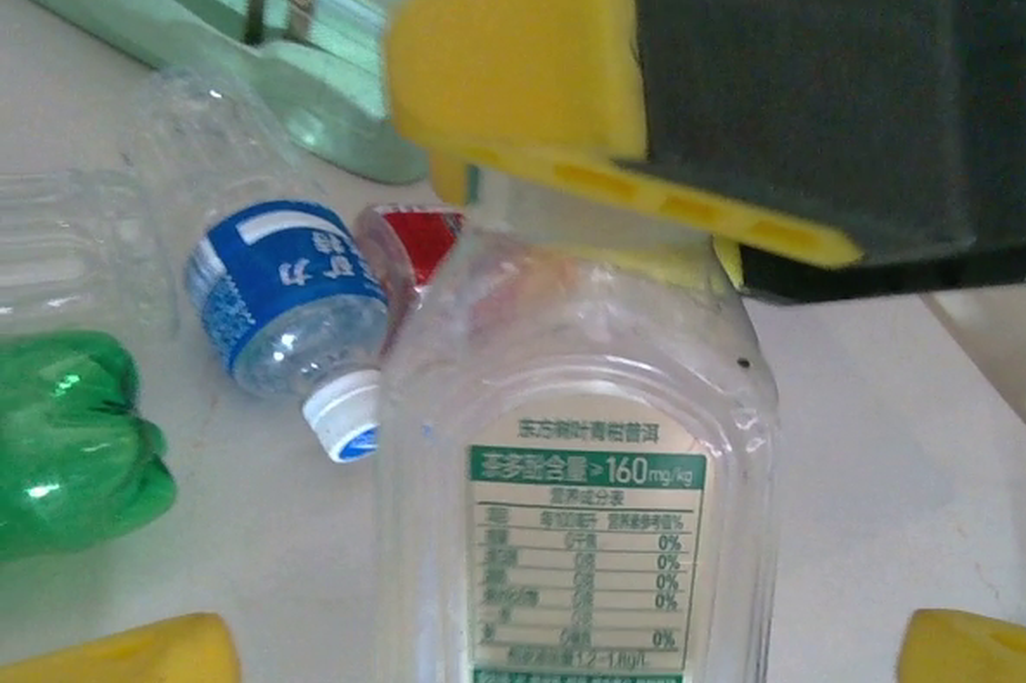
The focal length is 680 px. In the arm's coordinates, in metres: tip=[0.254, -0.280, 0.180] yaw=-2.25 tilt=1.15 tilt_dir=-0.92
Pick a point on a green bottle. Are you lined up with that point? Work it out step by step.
Green bottle: at (87, 478)
Spot straight below the gripper: (566, 648)
Offset right in the picture ≈ -0.083 m
Offset up in the picture ≈ 0.058 m
Picture right, in the arm's axes = (cos(yaw), sin(yaw)) = (cos(-2.25), sin(-2.25)) = (-0.628, -0.778)
Picture up, in the arm's axes = (-sin(yaw), cos(yaw)) = (0.778, -0.628)
Move = offset right × picture right + offset up × picture up = -0.083 × (-0.628, -0.778) + 0.058 × (0.778, -0.628) = (0.097, 0.028) m
New position = tip + move = (0.254, -0.280) + (0.097, 0.028) = (0.351, -0.252) m
Length of the move = √(0.097² + 0.028²) = 0.101 m
Lined up (within 0.02 m)? 0.101 ≥ 0.02, so no
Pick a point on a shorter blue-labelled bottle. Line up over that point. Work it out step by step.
Shorter blue-labelled bottle: at (286, 296)
Spot straight below the gripper: (566, 648)
Offset right in the picture ≈ -0.050 m
Offset up in the picture ≈ 0.134 m
Picture right, in the arm's axes = (cos(yaw), sin(yaw)) = (cos(-2.25), sin(-2.25)) = (-0.628, -0.778)
Picture up, in the arm's axes = (-sin(yaw), cos(yaw)) = (0.778, -0.628)
Move = offset right × picture right + offset up × picture up = -0.050 × (-0.628, -0.778) + 0.134 × (0.778, -0.628) = (0.136, -0.045) m
New position = tip + move = (0.254, -0.280) + (0.136, -0.045) = (0.390, -0.325) m
Length of the move = √(0.136² + (-0.045)²) = 0.143 m
Lined up before moving (within 0.02 m)? 0.143 ≥ 0.02, so no
